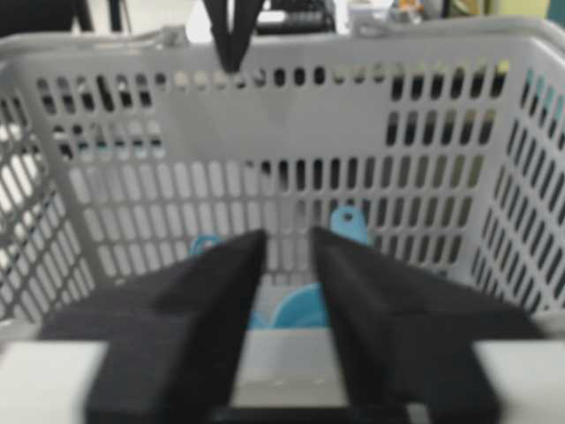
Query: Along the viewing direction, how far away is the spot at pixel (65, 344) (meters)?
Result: Roughly 0.08 m from the viewpoint.
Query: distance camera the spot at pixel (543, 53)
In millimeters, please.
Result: Maybe 387 mm.
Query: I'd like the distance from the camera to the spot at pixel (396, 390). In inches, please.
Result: Approximately 3 in.
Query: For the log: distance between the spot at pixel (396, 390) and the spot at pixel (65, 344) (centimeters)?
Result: Roughly 5 cm.
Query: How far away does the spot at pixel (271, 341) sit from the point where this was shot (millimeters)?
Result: 205 mm or so.
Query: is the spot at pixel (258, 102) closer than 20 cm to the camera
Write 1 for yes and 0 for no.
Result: 0
